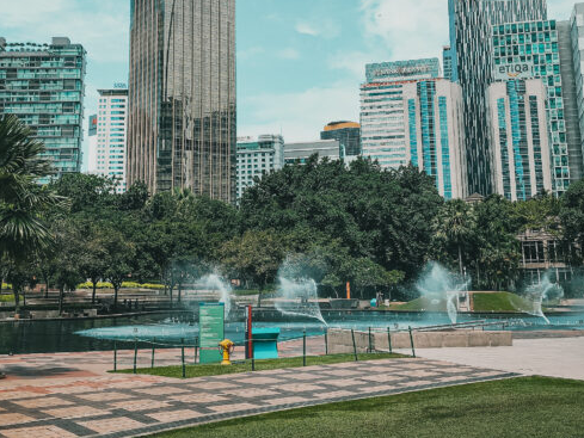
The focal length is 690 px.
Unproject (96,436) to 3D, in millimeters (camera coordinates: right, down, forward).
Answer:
(-3569, 3883, 12790)

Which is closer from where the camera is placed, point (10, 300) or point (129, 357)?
point (129, 357)

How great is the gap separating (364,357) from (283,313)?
50.5 m

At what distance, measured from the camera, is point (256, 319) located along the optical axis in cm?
6667

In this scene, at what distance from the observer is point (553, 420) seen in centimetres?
1377

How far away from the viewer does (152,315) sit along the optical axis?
69.8 m

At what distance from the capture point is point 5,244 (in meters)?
22.7

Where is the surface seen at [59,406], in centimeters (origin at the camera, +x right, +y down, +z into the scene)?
(-530, 420, 1586)

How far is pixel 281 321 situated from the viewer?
209ft

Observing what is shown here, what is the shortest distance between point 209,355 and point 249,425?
10.6m

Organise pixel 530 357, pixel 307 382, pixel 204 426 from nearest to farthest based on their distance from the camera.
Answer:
pixel 204 426 → pixel 307 382 → pixel 530 357

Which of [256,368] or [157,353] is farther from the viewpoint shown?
[157,353]

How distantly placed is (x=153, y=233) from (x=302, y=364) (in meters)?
57.5

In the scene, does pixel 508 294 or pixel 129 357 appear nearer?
pixel 129 357

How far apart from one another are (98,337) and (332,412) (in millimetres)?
31879

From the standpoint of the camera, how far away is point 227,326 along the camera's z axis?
49841 millimetres

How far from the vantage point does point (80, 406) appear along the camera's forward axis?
15870 mm

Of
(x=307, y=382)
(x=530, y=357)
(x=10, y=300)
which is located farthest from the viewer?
(x=10, y=300)

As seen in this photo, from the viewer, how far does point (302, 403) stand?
16.7 meters

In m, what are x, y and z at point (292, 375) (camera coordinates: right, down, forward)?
(-0.07, 4.61, 21.49)

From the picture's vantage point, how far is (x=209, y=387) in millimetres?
18881

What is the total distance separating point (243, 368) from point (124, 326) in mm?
34941

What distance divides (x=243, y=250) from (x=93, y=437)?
66.9m
